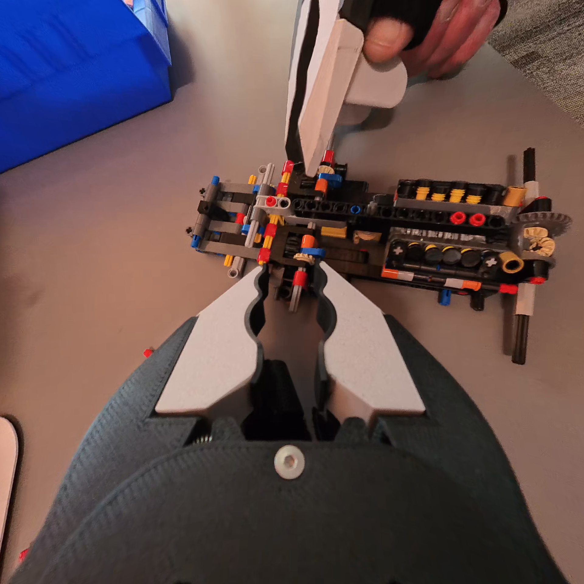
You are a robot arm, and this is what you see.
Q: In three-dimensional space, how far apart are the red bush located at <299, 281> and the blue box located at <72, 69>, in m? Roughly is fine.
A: roughly 0.26 m
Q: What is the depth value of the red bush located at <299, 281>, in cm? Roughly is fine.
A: Looks like 14 cm.
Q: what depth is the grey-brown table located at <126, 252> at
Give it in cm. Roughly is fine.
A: Around 20 cm.
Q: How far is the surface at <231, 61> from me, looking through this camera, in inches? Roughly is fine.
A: Roughly 9 in.
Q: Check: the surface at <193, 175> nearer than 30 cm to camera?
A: yes
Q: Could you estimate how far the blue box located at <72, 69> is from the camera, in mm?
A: Estimated at 198 mm.
